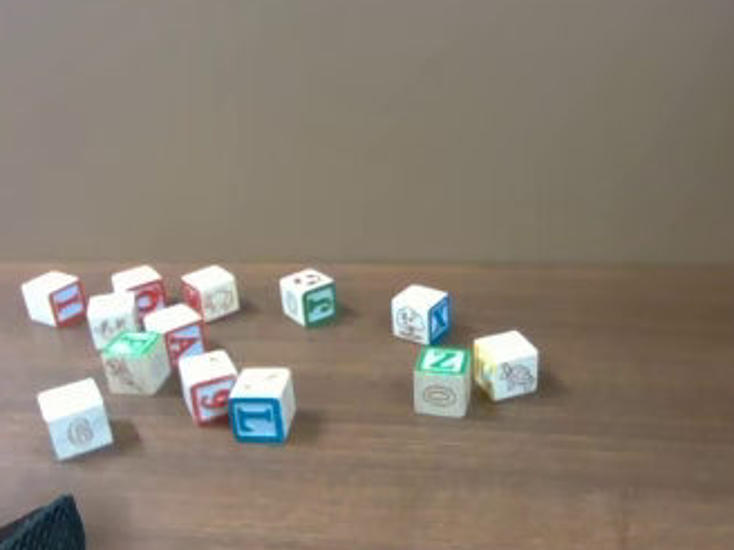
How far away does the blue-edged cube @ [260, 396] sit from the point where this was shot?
Close to 409 mm.

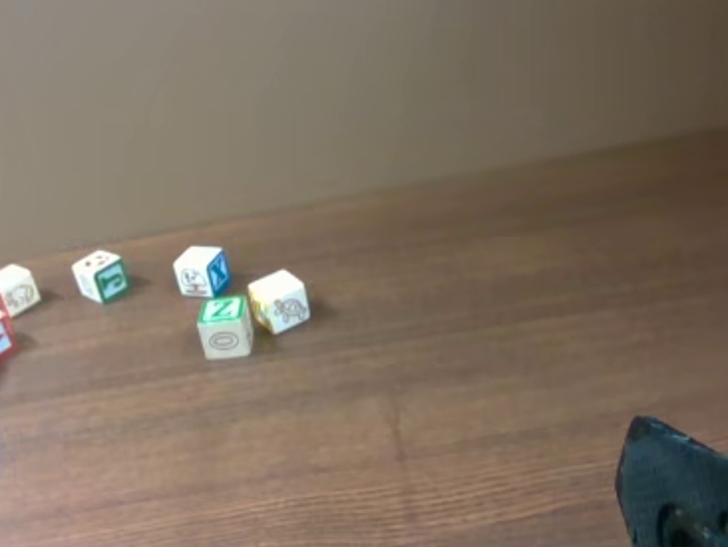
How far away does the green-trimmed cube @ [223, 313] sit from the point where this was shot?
Close to 432 mm.

